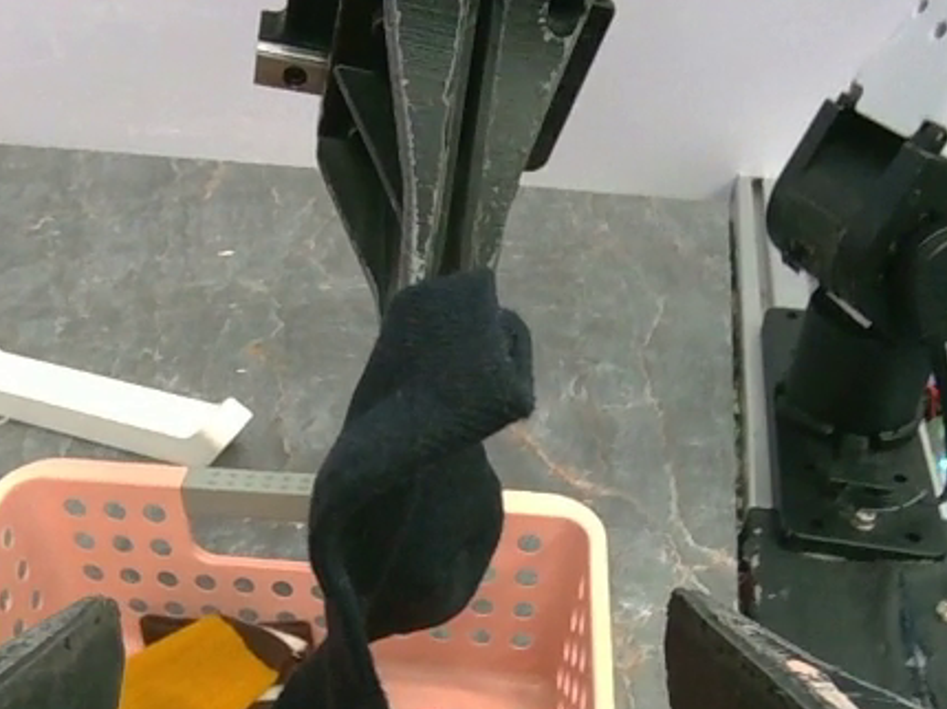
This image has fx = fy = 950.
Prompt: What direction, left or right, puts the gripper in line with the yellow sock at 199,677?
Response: left

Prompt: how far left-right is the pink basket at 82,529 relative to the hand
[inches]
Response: left: 4.5 in

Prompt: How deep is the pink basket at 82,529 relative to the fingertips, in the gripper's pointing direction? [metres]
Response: 0.133 m

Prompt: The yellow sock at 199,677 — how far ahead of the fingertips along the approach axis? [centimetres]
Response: 7.9 cm

